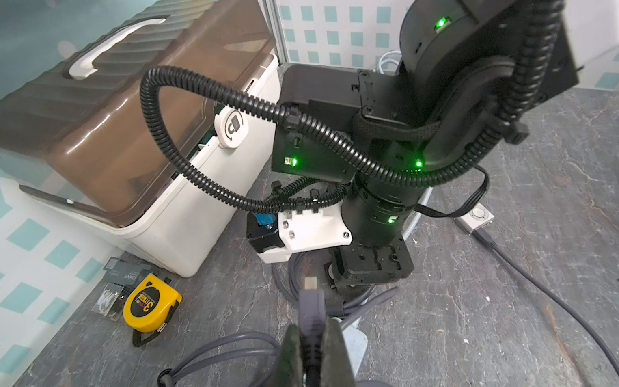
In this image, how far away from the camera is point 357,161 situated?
146 mm

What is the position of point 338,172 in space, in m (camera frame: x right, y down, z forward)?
(0.018, -0.013, 0.172)

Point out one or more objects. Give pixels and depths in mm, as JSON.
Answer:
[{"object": "yellow tape measure", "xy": [150, 301], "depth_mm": 335}]

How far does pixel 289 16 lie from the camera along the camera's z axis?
0.66 metres

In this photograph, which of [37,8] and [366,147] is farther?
[37,8]

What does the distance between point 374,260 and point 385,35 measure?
535 millimetres

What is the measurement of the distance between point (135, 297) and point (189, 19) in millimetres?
319

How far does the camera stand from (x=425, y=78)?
0.14 metres

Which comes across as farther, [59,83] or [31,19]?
[31,19]

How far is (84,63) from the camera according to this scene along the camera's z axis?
0.981ft

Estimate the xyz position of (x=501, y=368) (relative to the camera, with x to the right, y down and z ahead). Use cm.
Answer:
(18.7, 16.0, 26.8)

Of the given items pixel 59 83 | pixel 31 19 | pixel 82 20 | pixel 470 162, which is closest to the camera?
pixel 470 162

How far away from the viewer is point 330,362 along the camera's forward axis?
7.5cm

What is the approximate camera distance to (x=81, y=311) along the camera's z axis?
14.56 inches

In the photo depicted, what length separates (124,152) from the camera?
24.7 centimetres

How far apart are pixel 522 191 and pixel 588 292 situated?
5.24 inches

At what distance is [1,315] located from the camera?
340mm

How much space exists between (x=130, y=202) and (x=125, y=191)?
1.2 cm
